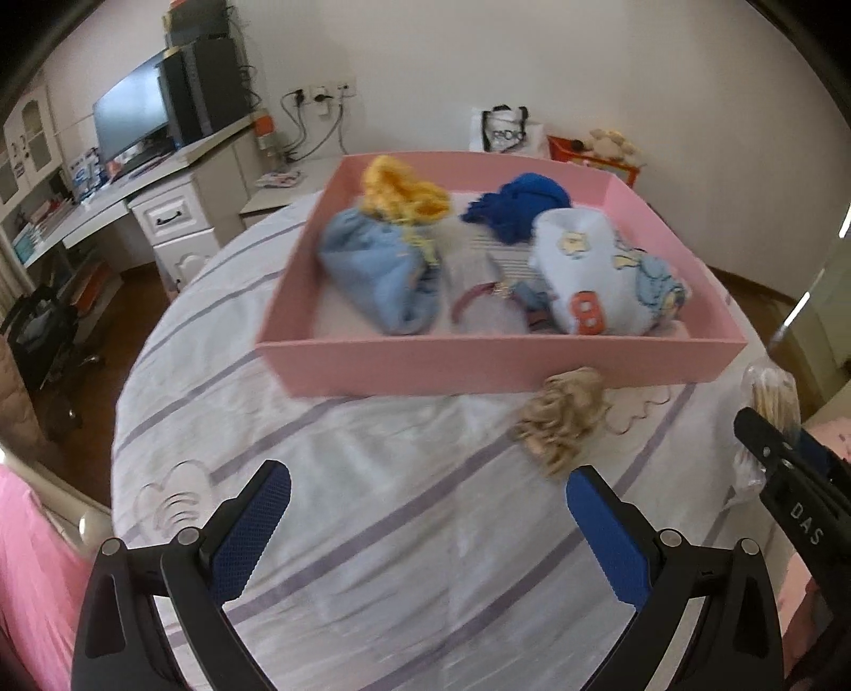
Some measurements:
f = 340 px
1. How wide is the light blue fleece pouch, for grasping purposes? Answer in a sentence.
The light blue fleece pouch is approximately 5.5cm in width.
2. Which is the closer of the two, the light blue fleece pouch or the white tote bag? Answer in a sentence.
Comparing the light blue fleece pouch and the white tote bag, the smaller distance from the camera belongs to the light blue fleece pouch.
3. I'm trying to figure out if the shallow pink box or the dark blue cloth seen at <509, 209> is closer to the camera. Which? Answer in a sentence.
Comparing the shallow pink box with the dark blue cloth seen at <509, 209>, the nearer to the camera is the shallow pink box.
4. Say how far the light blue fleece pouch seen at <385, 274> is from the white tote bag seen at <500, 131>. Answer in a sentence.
Taking depth into account, the light blue fleece pouch seen at <385, 274> and the white tote bag seen at <500, 131> are 116.6cm apart.
